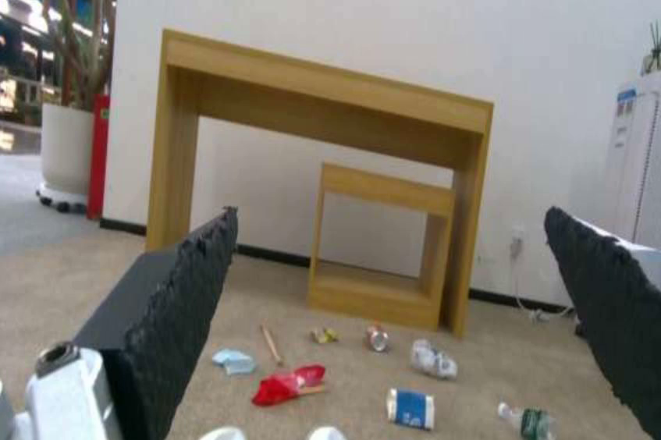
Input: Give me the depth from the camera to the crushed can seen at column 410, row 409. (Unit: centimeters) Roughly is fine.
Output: 97 centimeters.
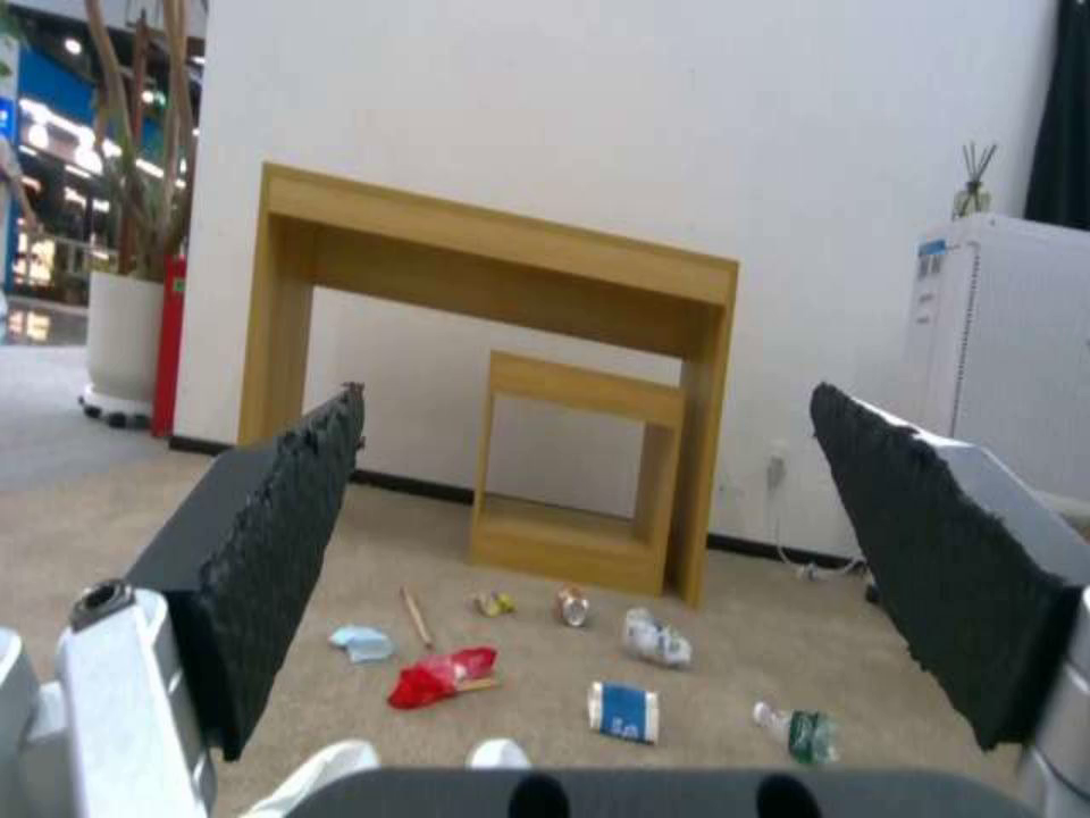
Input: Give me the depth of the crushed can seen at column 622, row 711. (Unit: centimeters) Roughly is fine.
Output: 95 centimeters.
